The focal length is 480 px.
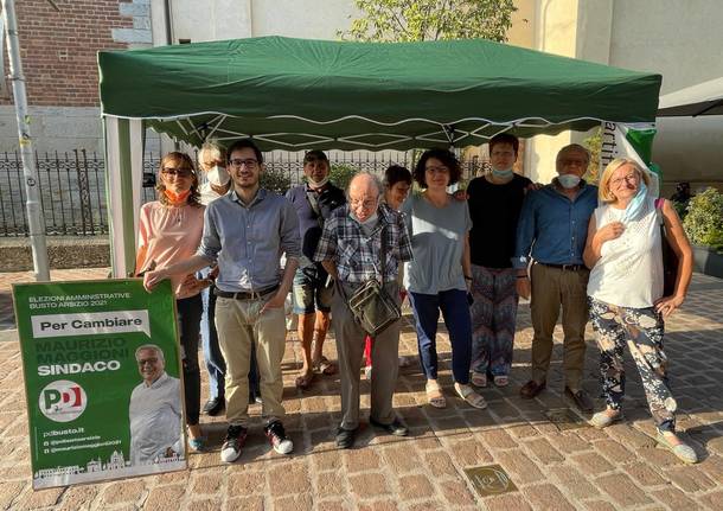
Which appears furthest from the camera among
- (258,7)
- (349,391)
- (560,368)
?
(258,7)

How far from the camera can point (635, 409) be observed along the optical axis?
3.58 metres

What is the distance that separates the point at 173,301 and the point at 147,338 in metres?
0.25

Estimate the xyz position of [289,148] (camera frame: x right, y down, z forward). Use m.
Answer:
(-0.84, -1.25, 5.59)

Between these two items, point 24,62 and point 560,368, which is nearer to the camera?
point 560,368

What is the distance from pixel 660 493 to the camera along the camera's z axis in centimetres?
264

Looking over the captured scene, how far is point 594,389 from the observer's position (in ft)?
12.8

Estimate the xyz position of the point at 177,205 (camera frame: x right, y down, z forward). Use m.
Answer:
(-1.15, -0.31, 2.96)

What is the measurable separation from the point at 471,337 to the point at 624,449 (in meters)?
1.20

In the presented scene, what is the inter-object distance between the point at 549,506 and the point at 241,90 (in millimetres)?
2949

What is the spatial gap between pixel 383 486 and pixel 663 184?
44.8 ft

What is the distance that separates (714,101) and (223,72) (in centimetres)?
675

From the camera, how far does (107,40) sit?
37.6 feet

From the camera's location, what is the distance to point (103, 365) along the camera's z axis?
2676 mm

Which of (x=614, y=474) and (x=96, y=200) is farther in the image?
(x=96, y=200)

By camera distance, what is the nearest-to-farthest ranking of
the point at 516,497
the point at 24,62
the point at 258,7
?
the point at 516,497 < the point at 24,62 < the point at 258,7

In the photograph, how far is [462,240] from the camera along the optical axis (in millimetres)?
3488

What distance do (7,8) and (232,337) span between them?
5.79 m

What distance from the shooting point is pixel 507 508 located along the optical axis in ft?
8.36

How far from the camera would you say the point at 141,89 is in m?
2.75

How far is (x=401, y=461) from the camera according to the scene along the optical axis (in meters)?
2.97

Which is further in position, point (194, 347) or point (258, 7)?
point (258, 7)

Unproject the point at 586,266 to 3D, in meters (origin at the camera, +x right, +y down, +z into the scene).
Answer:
(1.58, 0.08, 3.35)
